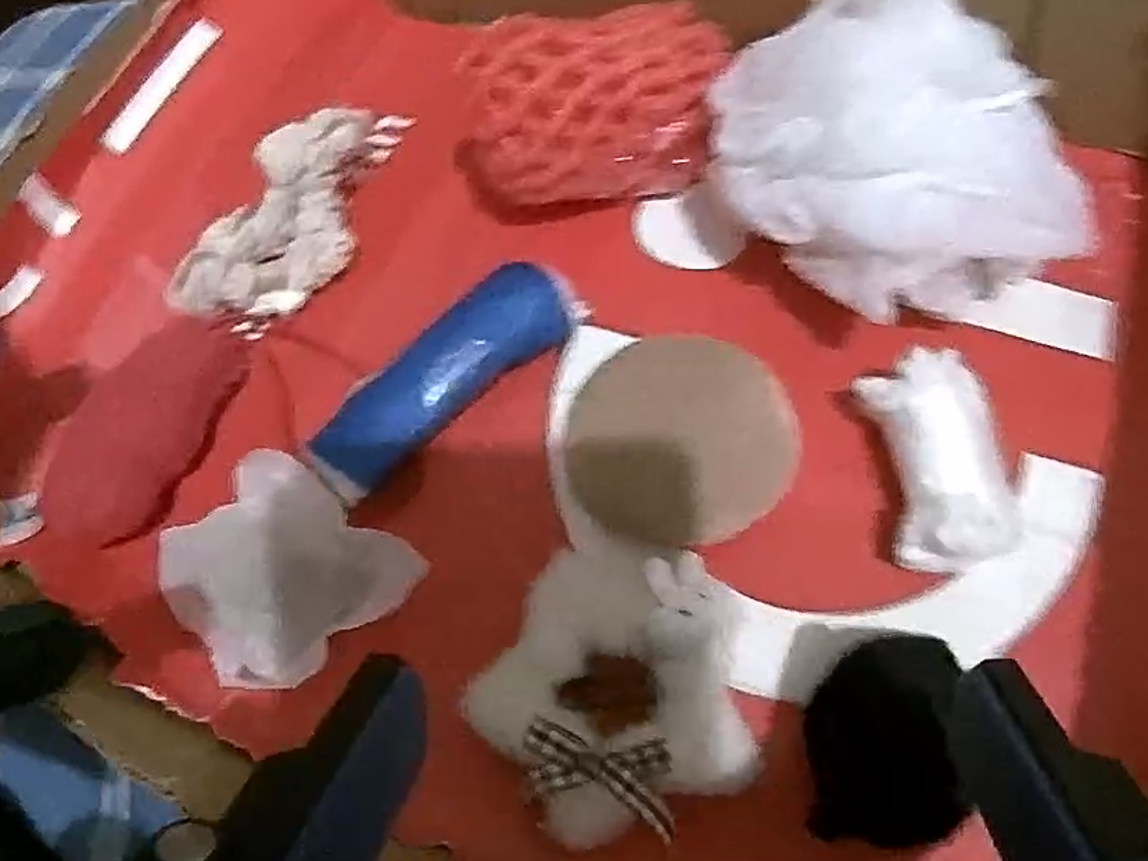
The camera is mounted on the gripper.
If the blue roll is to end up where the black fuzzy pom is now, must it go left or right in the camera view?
right
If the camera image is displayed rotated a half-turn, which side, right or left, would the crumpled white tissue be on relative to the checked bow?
right
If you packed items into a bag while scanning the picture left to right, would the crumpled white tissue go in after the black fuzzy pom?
no
